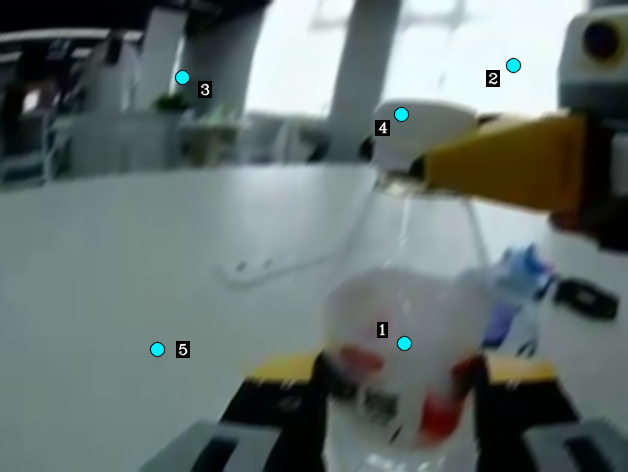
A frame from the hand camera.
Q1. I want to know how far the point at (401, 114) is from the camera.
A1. I'd say 8.1 cm.

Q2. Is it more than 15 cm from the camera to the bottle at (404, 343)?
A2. No

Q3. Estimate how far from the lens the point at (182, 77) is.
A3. Close to 503.1 cm.

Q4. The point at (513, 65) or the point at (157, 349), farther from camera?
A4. The farther one is the point at (513, 65).

